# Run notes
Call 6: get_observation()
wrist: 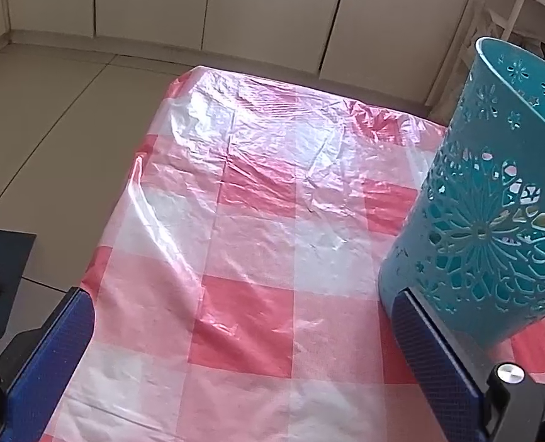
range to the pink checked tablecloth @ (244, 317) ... 22 cm
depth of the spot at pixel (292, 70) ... 115 cm
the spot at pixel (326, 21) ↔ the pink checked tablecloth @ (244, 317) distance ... 103 cm
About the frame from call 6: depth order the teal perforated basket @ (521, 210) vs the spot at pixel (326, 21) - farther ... the spot at pixel (326, 21)
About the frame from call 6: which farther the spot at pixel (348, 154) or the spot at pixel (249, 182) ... the spot at pixel (348, 154)
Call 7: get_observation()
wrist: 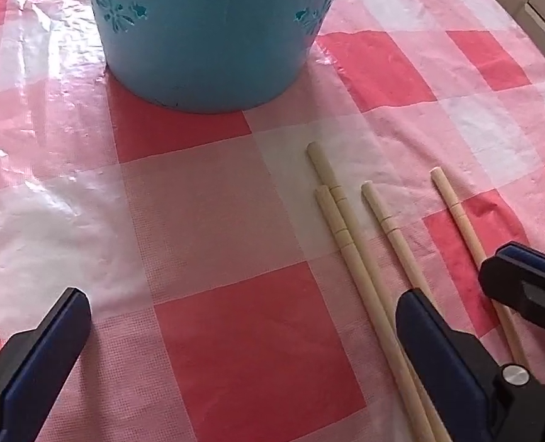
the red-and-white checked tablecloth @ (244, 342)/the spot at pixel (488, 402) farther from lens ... the red-and-white checked tablecloth @ (244, 342)
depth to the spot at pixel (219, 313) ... 12 cm
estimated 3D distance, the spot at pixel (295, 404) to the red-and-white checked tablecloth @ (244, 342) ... 3 cm
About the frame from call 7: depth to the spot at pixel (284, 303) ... 13 cm
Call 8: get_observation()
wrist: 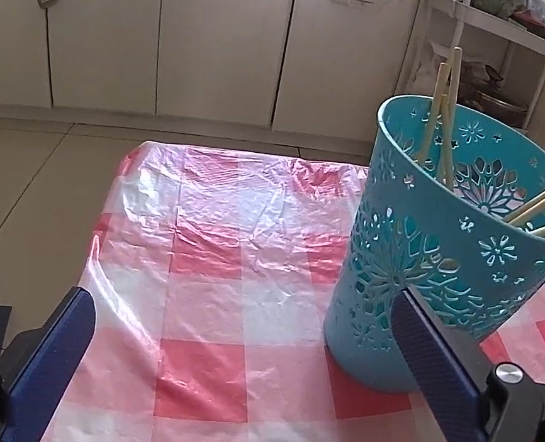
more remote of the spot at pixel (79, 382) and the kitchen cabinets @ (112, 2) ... the kitchen cabinets @ (112, 2)
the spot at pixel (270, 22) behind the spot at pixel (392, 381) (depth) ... 77 cm
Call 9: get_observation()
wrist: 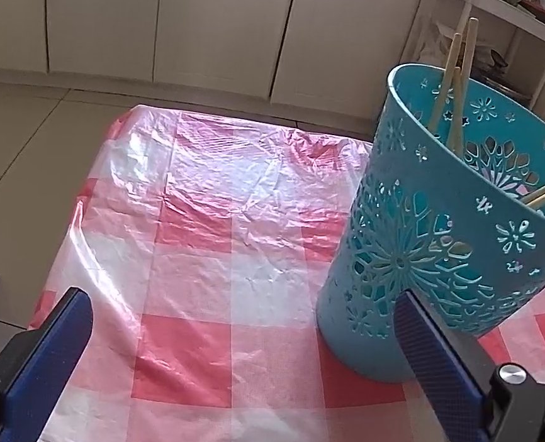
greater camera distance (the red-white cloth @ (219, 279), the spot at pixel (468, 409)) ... the red-white cloth @ (219, 279)
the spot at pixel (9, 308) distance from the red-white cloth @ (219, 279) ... 60 cm
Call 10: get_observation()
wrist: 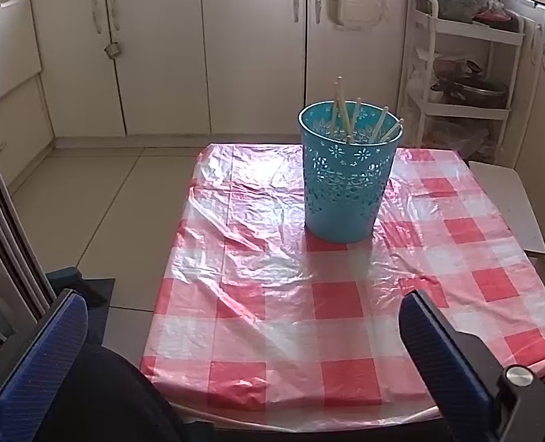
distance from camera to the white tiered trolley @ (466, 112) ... 120 cm
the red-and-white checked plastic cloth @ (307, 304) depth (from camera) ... 45 cm
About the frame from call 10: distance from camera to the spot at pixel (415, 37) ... 123 cm
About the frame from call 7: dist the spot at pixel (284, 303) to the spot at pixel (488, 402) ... 8 cm
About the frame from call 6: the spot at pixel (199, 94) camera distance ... 34 cm
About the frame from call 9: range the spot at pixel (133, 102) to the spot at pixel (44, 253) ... 63 cm
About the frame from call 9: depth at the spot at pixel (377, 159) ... 17 cm
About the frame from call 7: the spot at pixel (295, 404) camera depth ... 12 cm
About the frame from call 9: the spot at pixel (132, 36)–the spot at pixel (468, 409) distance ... 120 cm
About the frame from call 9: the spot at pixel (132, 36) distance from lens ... 101 cm
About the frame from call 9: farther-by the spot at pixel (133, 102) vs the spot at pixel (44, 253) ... 44 cm
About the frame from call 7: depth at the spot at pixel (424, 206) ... 16 cm
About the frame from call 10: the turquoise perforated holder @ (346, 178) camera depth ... 46 cm
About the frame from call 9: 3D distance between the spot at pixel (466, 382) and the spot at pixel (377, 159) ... 12 cm
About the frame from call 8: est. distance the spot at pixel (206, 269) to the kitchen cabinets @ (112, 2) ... 99 cm
